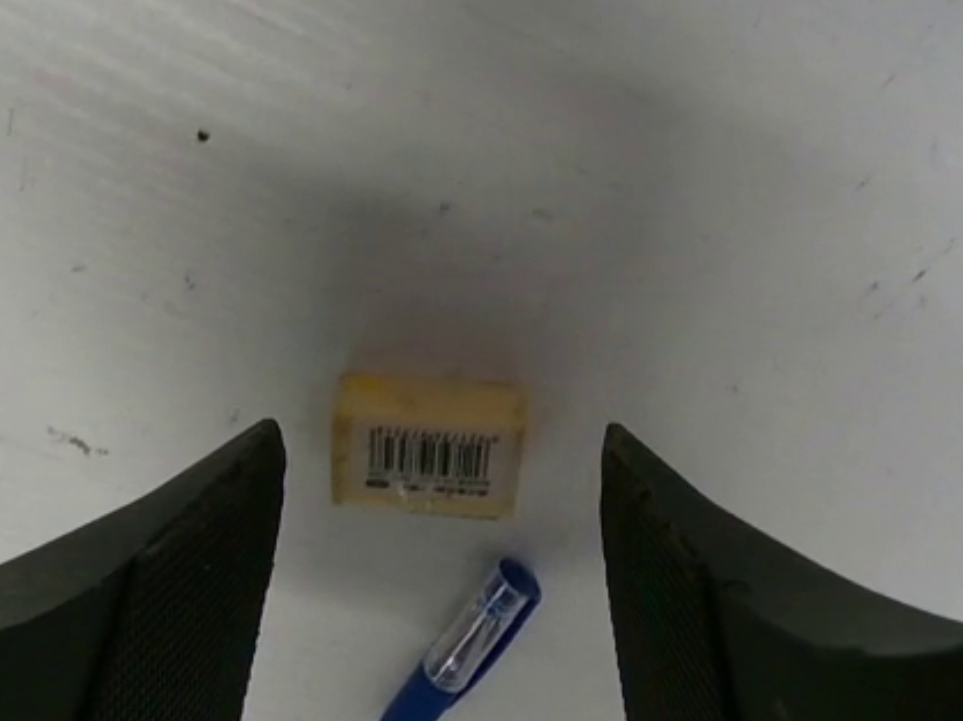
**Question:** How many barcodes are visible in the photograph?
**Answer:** There is one barcode visible.

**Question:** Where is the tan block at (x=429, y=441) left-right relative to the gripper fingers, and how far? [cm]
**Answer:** 0.2 cm to the left

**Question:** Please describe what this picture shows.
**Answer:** A yellowish block bearing a barcode rests on a scuffed, whitish surface between two dark gripper fingers, with a blue pen with a clear section partly visible below it.

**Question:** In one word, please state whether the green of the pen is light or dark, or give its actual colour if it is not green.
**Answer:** Blue

